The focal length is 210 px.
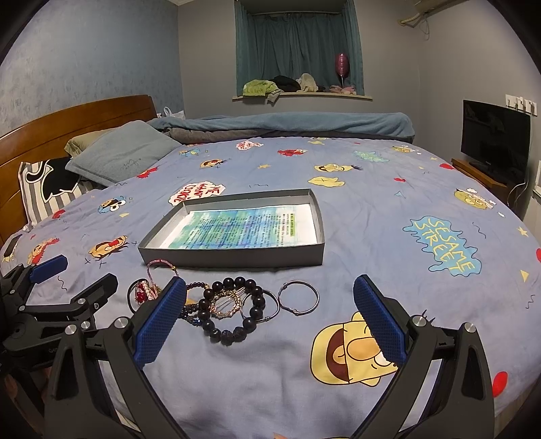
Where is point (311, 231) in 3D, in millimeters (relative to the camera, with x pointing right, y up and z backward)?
(73, -17, -340)

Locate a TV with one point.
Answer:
(494, 138)

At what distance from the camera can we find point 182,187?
1.997 ft

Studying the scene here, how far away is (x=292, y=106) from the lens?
2.10m

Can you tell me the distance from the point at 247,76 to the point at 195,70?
0.65 metres

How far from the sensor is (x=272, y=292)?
24.2cm

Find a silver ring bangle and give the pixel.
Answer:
(298, 298)

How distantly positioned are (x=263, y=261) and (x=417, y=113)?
270.1 cm

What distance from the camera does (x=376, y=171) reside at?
584 millimetres

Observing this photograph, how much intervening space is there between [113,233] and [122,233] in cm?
3.3

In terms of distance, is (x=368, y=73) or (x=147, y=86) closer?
(x=147, y=86)

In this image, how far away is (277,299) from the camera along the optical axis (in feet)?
0.75

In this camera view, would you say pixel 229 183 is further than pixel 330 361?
Yes

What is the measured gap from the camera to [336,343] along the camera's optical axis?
175 mm

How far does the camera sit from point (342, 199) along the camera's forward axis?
0.43 metres

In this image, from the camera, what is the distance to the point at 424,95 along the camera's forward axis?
1519mm

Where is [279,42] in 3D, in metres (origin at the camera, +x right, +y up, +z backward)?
(0.155, 2.459, -2.072)

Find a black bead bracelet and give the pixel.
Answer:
(233, 309)

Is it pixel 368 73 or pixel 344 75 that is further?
pixel 344 75

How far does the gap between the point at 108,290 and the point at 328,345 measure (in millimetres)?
208
